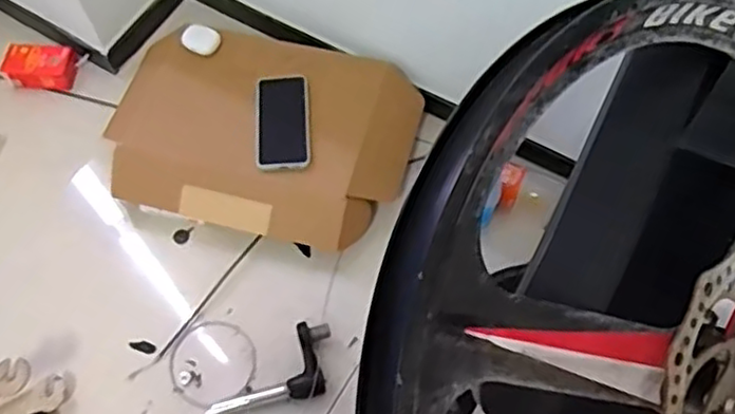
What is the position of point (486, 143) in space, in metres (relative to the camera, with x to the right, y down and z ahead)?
(0.047, -0.025, 0.282)

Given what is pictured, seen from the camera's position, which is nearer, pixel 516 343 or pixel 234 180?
pixel 516 343

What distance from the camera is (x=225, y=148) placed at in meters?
1.05

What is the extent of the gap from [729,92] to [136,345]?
81.6 centimetres

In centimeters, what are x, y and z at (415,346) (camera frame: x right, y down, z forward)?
(1.9, 5.4, 27.2)

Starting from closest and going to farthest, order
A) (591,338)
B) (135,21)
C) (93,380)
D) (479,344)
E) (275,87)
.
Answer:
1. (479,344)
2. (591,338)
3. (93,380)
4. (275,87)
5. (135,21)

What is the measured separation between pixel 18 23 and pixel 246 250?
0.68 meters

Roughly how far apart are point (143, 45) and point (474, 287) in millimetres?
1108

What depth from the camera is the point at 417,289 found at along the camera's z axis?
10.67 inches

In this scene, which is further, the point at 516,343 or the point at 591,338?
the point at 591,338

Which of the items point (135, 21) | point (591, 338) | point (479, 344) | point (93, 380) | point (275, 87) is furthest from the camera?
point (135, 21)

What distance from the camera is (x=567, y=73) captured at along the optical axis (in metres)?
0.33

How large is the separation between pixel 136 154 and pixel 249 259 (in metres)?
0.24

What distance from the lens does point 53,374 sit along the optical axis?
0.98m

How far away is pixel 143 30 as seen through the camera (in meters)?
1.25

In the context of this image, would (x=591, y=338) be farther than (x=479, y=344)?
Yes

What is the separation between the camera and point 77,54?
48.09 inches

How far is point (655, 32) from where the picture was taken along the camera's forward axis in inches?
14.16

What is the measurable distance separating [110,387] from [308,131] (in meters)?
0.46

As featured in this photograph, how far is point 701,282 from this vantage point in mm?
330

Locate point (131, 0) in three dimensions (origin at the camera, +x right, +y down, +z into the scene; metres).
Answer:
(-0.407, -0.356, 1.217)

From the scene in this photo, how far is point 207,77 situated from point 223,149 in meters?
0.14

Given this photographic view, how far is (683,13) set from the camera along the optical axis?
0.36 meters
